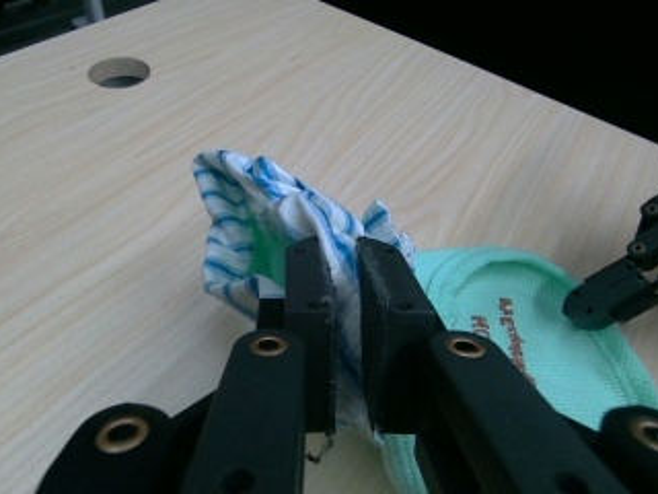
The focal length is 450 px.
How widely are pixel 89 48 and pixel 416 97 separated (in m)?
0.29

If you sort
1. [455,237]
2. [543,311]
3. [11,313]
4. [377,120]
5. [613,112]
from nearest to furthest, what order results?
[11,313] < [543,311] < [455,237] < [377,120] < [613,112]

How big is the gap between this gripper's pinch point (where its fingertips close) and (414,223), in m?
0.19

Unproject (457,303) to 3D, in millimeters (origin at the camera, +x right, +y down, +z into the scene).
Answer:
(73, 32, 261)

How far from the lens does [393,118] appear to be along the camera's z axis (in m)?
0.37

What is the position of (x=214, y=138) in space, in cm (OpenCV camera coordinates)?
(-8.4, -7.9, 32.1)

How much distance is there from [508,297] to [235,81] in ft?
0.89

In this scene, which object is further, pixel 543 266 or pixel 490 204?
pixel 490 204

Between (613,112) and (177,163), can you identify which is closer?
(177,163)

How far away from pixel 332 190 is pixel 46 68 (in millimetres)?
257

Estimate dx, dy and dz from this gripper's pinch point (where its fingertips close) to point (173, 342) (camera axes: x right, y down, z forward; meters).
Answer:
(-0.080, 0.040, 0.104)

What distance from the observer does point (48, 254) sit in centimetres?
23.7

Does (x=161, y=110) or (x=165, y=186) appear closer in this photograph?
(x=165, y=186)

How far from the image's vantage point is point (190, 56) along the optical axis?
1.269ft

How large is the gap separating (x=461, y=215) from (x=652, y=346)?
0.13 meters

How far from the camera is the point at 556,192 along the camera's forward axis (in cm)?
34.0

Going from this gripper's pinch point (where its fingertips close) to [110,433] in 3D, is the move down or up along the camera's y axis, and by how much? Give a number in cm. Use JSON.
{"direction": "down", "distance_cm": 1.7}

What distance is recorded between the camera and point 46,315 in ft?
0.70

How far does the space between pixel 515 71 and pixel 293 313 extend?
2.804 feet

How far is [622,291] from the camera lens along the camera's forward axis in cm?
22.9

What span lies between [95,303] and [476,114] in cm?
33.0

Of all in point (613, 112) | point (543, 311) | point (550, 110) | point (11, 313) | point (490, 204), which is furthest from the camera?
point (613, 112)

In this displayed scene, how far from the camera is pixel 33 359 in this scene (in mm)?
201

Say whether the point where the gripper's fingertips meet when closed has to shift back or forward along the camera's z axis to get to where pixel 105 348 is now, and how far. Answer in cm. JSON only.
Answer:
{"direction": "forward", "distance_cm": 9.6}

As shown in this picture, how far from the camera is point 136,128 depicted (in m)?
0.32

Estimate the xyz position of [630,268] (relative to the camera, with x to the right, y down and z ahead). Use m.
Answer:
(0.152, 0.011, 0.235)

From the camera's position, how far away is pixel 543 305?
0.27 meters
